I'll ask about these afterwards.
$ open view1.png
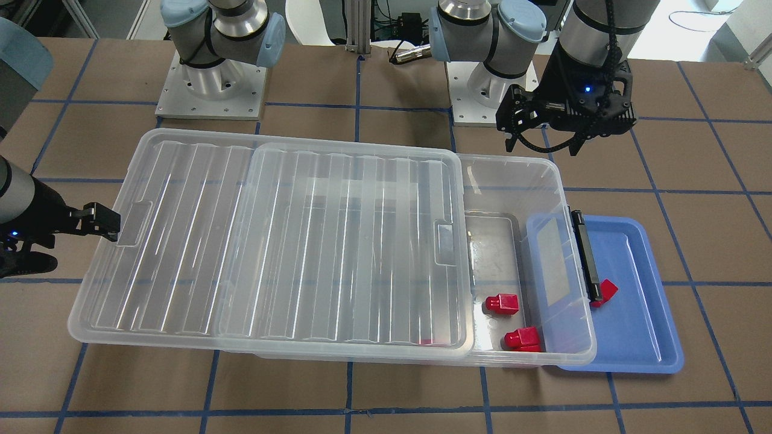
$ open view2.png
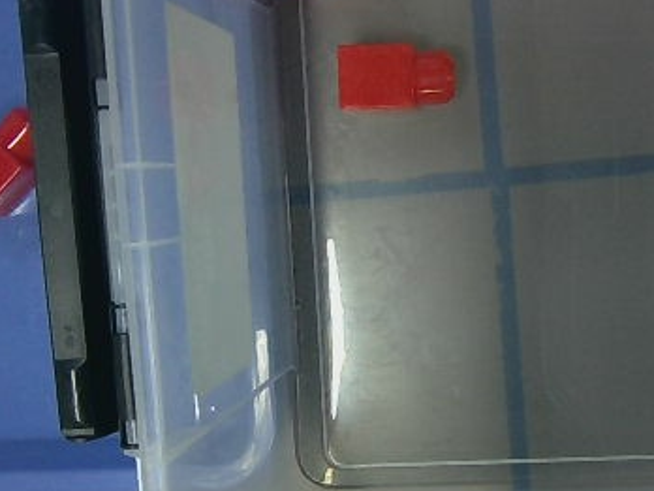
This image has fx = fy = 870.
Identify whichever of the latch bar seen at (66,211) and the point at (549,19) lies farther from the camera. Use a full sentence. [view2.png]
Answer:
Between the latch bar seen at (66,211) and the point at (549,19), the greater distance from the camera belongs to the point at (549,19).
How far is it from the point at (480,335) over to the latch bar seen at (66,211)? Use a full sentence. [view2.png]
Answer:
The latch bar seen at (66,211) lies at a distance from the point at (480,335) of about 227 mm.
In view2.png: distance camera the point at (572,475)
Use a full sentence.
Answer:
The point at (572,475) lies at roughly 459 mm from the camera.
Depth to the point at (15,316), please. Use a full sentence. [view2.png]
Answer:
The point at (15,316) lies at roughly 496 mm from the camera.
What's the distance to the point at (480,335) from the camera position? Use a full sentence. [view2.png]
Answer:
The estimated depth of the point at (480,335) from the camera is 460 mm.
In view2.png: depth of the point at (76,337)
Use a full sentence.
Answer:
Measured from the camera, the point at (76,337) is 333 mm away.
